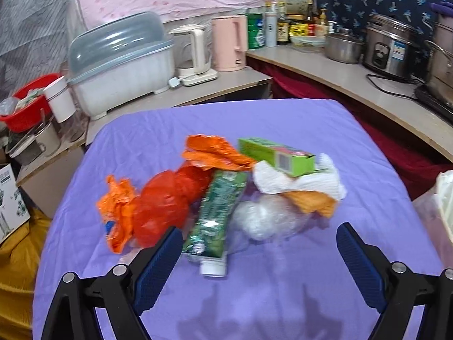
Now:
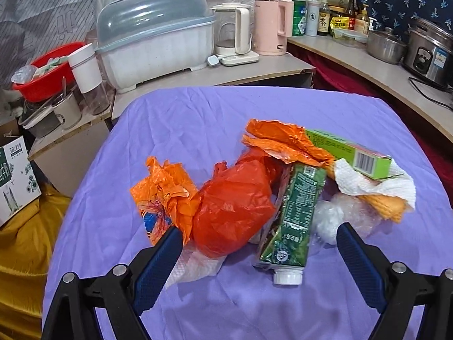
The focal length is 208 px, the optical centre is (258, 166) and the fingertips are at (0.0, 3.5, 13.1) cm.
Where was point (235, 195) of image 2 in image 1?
[152, 198]
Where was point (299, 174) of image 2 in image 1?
[218, 178]
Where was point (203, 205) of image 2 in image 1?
[135, 208]
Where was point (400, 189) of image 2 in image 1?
[317, 184]
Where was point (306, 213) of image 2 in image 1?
[222, 211]
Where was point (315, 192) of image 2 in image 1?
[233, 193]
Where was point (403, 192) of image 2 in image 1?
[321, 186]
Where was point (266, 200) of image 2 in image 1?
[173, 200]
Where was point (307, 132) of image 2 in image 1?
[238, 141]
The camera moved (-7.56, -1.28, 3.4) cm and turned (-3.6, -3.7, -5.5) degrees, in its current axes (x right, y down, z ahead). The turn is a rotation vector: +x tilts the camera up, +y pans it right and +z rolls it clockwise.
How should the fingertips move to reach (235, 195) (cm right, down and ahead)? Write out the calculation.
Match in image 1: (152, 198)
Lens distortion: too large to triangulate
Estimated depth: about 15.6 cm
Right of the camera = (x - centre x) * depth / focal length = (235 - 258) * 15.6 / 208 = -1.7 cm
Down from the camera = (y - centre y) * depth / focal length = (195 - 166) * 15.6 / 208 = 2.2 cm
Offset = (right, down, depth) - fingertips = (-1.7, 2.2, 15.6) - (0.0, 3.5, 13.1) = (-1.7, -1.3, 2.5) cm
If I closed now, would that point be between the fingertips? no
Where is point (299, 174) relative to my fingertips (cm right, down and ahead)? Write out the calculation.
Match in image 1: (218, 178)
Lens distortion: small
With the camera's turn undone = (218, 178) rotated by (3.6, 3.7, 5.5) degrees = (231, 162)
Shift in x = 231 - 299 = -68 px
Pixels from centre = 231 - 258 = -27 px
Depth = (focal length * move right - pixels from centre * move ahead) / shift = (208 * (-7.56) - (-27) * 3.4) / (-68) = (-1572.48 - (-91.8)) / (-68) = -1480.68 / (-68) = 21.8 cm
Right of the camera = (x - centre x) * depth / focal length = (299 - 258) * 21.8 / 208 = 4.3 cm
Down from the camera = (y - centre y) * depth / focal length = (174 - 166) * 21.8 / 208 = 0.8 cm
Offset = (right, down, depth) - fingertips = (4.3, 0.8, 21.8) - (0.0, 3.5, 13.1) = (4.3, -2.7, 8.7) cm
If I closed now, would that point be between the fingertips? no
